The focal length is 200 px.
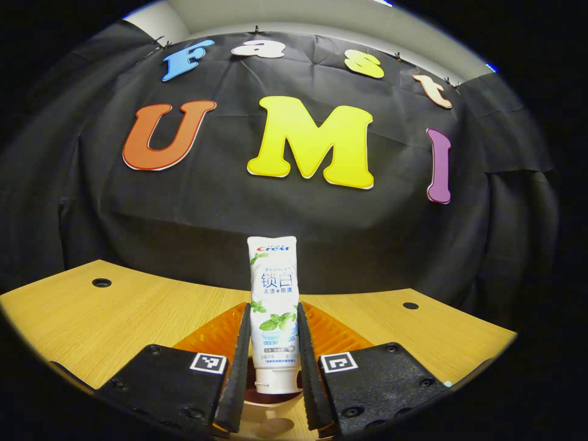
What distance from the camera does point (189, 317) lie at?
0.923ft

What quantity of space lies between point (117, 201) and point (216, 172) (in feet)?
1.080

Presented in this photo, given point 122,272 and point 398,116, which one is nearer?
point 122,272

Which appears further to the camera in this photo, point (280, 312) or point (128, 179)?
point (128, 179)

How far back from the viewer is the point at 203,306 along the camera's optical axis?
34.1 centimetres

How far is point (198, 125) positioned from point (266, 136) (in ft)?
0.701

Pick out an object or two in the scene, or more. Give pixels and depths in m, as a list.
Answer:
- toothpaste (274, 312): 0.111 m

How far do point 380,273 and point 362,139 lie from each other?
1.532 ft

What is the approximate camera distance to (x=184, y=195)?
1.475 feet

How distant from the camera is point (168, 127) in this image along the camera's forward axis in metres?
0.449

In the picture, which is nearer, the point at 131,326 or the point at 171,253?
the point at 131,326

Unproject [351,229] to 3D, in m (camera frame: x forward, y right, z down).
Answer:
(0.517, 0.158, 0.027)

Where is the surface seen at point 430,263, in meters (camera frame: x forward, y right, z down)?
(0.566, 0.495, 0.166)

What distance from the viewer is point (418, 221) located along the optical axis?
0.552 meters

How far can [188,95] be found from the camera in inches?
18.44

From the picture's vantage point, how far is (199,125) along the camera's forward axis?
470mm

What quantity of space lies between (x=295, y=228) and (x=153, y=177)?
42.8 cm

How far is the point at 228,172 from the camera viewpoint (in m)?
0.477
